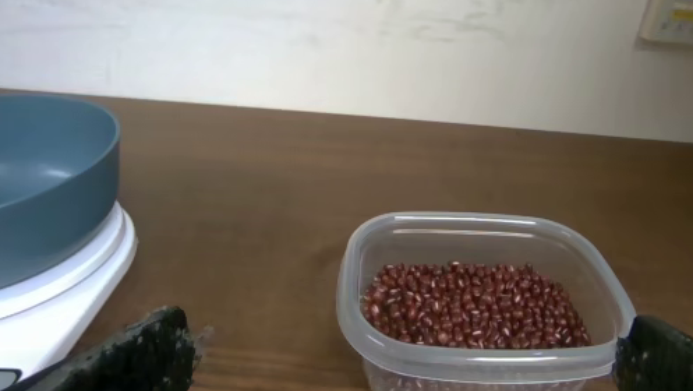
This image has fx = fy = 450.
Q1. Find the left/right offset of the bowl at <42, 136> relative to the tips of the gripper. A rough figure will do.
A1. Left 28 centimeters.

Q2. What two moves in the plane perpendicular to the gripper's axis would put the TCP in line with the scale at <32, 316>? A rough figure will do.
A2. Move the gripper 22 centimeters left and 12 centimeters down.

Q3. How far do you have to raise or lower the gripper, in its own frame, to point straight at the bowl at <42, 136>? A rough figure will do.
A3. The up/down offset of the bowl at <42, 136> from the tool axis, in the gripper's frame, is 5 centimeters down.

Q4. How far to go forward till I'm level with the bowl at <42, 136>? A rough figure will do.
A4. 25 centimeters.

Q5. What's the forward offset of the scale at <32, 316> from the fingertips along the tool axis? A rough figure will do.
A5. 13 centimeters.

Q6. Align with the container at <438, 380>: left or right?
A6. Right.

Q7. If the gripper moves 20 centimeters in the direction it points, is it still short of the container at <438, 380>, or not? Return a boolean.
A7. False

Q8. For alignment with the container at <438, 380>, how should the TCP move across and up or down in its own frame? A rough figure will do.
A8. Right 1 centimeter; down 12 centimeters.

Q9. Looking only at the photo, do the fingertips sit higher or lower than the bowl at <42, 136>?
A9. The fingertips are lower in the photo.

